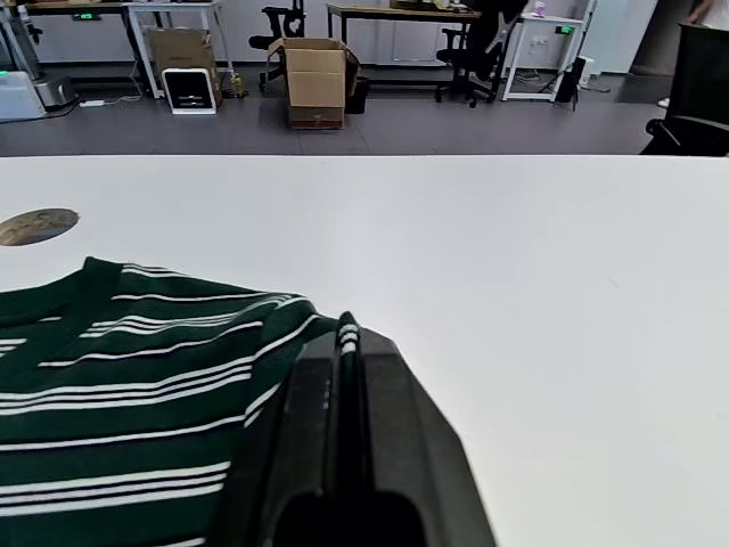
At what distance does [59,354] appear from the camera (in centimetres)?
16.8

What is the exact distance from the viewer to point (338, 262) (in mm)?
247

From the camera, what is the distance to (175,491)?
121 mm

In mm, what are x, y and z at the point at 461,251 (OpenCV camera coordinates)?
(77, -36, 264)

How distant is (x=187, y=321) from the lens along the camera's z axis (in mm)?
184

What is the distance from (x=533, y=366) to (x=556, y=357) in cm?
1.7

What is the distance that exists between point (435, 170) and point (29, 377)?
35.1 cm

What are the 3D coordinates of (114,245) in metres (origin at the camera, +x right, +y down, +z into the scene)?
(-0.182, -0.039, 0.255)

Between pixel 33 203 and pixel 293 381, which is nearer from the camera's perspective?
pixel 293 381

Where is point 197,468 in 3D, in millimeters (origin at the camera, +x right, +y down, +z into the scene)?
(-60, 62, 127)

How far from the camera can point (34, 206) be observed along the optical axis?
0.953ft

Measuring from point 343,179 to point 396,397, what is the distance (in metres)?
0.308

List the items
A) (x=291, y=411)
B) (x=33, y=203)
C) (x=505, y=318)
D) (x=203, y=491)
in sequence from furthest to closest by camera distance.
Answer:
(x=33, y=203)
(x=505, y=318)
(x=203, y=491)
(x=291, y=411)

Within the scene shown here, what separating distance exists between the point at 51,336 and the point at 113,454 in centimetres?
9.2

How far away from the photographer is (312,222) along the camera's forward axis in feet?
0.933

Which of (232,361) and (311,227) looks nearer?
(232,361)

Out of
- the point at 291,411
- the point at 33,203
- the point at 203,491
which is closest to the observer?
the point at 291,411

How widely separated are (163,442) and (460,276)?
19.5 centimetres

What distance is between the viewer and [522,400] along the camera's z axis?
0.170 meters

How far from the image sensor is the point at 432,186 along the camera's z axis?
33.7cm

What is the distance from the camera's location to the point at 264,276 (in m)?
0.230

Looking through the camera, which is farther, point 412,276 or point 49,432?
point 412,276
